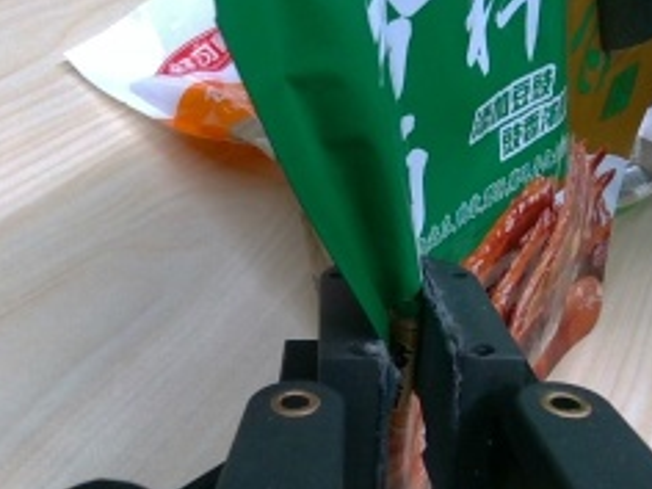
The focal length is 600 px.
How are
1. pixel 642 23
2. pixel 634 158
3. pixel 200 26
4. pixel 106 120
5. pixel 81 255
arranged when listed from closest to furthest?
pixel 642 23
pixel 81 255
pixel 634 158
pixel 106 120
pixel 200 26

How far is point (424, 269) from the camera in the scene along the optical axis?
9.6cm

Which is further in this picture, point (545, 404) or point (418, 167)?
point (418, 167)

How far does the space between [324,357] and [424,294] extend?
2.1 cm

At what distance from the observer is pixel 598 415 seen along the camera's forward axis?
2.67 inches

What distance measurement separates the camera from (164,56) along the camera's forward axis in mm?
271

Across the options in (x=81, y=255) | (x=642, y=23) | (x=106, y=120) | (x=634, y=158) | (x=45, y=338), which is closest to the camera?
(x=642, y=23)

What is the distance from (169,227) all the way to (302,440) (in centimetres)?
16.8

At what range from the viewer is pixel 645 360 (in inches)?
8.99

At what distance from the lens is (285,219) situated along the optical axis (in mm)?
236

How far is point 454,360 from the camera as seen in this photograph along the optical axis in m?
0.076

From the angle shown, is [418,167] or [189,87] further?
[189,87]

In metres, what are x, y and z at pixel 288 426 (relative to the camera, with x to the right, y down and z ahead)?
(-0.004, 0.020, 0.066)

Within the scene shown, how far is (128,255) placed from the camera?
20.9cm

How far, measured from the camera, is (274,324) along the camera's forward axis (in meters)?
0.203

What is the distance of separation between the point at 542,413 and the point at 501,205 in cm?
6.7

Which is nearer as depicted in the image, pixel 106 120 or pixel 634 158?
pixel 634 158

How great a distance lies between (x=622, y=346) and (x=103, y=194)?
20.7 cm

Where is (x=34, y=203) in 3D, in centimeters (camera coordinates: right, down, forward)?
(-10.3, -1.4, 21.5)

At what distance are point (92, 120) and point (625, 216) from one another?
0.805ft

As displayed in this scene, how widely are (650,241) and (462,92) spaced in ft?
0.735

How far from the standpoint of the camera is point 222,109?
232 millimetres

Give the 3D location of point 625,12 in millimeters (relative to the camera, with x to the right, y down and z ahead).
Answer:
(78, -60, 156)
